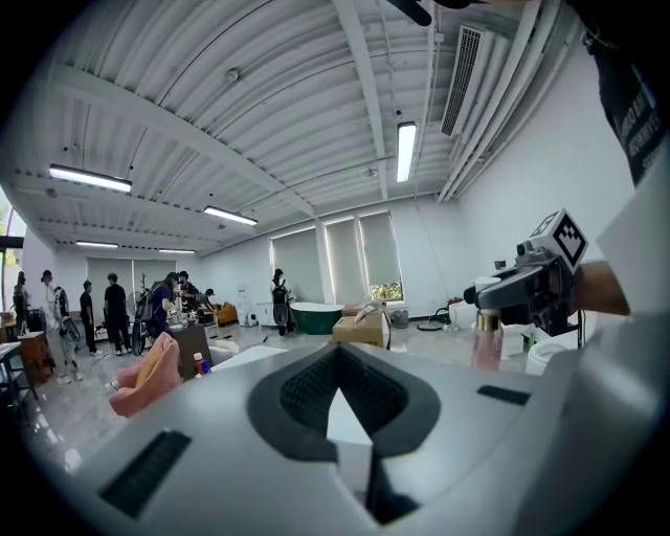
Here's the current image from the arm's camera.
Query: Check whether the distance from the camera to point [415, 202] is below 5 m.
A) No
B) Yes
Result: B)
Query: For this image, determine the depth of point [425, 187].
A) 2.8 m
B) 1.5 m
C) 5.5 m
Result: A)
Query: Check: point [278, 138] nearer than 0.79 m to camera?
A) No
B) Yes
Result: A)
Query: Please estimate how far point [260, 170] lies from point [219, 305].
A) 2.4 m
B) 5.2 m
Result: B)
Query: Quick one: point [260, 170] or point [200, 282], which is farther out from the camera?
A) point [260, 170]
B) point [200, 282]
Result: B)
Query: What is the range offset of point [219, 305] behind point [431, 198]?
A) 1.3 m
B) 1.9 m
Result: B)
